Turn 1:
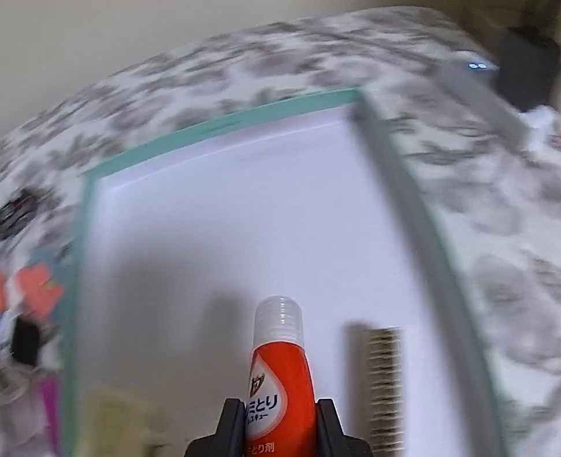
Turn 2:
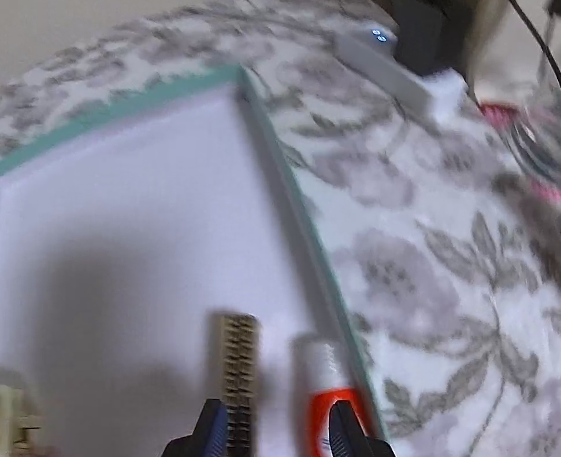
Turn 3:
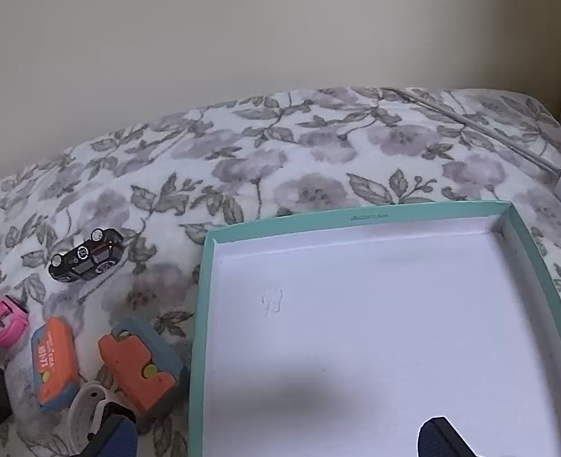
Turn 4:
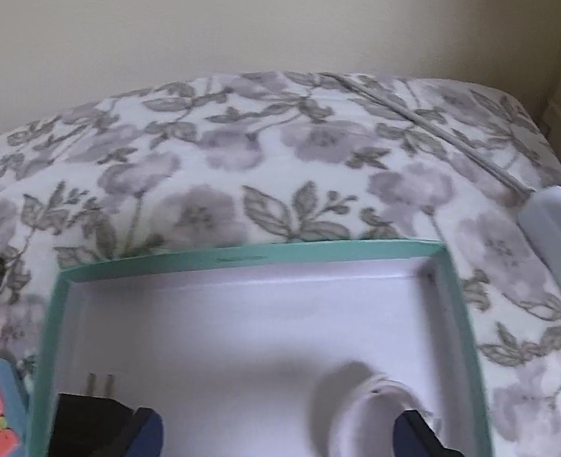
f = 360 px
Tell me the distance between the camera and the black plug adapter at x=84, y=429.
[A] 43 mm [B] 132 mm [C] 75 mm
[B] 132 mm
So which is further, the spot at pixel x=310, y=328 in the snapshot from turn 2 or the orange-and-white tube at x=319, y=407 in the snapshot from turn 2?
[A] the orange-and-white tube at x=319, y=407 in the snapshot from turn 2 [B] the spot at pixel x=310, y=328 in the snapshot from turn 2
[B] the spot at pixel x=310, y=328 in the snapshot from turn 2
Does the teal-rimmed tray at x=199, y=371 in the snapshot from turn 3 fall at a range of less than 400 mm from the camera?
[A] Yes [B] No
[A] Yes
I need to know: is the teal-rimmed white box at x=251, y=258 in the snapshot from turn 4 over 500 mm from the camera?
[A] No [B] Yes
[A] No
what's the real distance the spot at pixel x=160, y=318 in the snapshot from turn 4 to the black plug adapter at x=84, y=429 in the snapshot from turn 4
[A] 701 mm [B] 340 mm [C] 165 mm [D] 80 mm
[D] 80 mm
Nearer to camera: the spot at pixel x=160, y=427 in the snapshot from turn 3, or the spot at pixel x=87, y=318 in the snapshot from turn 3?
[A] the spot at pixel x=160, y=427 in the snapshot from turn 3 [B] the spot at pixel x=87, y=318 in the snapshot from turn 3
[A] the spot at pixel x=160, y=427 in the snapshot from turn 3
